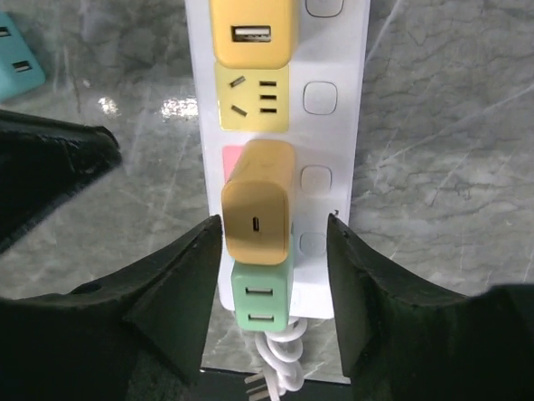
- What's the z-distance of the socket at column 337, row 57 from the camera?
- ~15.2 cm
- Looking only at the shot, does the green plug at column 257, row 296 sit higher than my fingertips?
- No
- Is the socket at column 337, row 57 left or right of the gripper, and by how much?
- 2.7 cm right
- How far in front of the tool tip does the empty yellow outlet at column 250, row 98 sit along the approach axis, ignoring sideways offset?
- ~5.4 cm
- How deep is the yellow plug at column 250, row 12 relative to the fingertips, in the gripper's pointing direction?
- ~2.6 cm
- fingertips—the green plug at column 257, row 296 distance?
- ~3.7 cm
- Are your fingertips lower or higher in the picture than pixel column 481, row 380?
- Higher
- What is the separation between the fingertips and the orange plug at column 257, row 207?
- ~1.2 cm
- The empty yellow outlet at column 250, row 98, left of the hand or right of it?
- Left
